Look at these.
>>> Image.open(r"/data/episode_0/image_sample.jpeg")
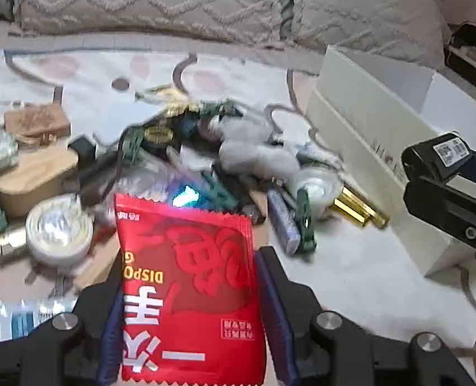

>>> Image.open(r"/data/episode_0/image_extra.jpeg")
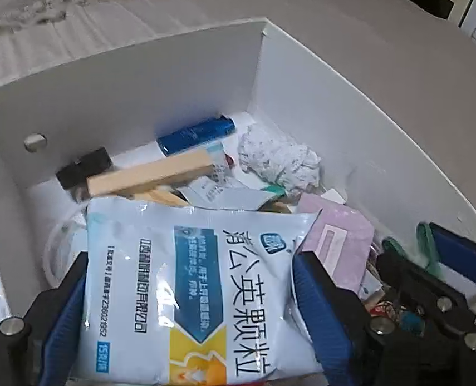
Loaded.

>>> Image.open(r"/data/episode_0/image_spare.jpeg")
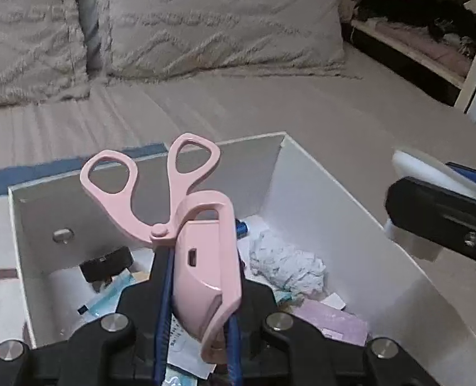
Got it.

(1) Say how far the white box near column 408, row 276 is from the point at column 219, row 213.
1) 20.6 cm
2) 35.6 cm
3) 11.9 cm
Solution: 1)
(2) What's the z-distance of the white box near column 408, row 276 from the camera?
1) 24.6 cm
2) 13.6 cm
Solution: 1)
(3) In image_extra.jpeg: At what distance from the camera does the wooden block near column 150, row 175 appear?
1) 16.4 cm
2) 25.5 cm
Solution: 2)
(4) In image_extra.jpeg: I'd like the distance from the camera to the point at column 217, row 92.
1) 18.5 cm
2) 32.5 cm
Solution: 2)
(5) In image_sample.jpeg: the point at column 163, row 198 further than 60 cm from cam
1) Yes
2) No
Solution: 2)
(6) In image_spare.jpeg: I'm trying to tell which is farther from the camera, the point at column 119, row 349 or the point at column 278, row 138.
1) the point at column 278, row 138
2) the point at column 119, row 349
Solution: 1)
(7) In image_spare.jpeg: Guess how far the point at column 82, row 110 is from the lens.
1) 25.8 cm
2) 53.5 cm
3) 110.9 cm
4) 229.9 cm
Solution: 2)
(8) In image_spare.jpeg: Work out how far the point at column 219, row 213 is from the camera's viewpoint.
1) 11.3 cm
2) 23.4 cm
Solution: 1)
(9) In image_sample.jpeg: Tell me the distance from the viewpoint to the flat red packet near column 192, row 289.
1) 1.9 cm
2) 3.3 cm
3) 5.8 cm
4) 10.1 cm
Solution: 4)
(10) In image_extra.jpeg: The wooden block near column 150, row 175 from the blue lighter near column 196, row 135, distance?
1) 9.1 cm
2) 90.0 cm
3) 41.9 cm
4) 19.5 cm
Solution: 1)
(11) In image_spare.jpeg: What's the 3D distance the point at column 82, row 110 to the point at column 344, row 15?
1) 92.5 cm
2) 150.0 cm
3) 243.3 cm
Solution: 1)
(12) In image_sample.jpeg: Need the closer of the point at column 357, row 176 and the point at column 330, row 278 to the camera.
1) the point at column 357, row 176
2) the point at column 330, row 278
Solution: 2)
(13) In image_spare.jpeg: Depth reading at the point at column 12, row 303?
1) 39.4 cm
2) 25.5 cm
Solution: 2)
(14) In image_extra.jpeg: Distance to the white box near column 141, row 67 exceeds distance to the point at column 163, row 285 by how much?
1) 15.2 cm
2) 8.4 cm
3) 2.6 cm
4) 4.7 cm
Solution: 1)
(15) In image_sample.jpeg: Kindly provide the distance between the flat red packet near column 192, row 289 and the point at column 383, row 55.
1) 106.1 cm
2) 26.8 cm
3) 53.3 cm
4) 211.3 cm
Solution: 1)
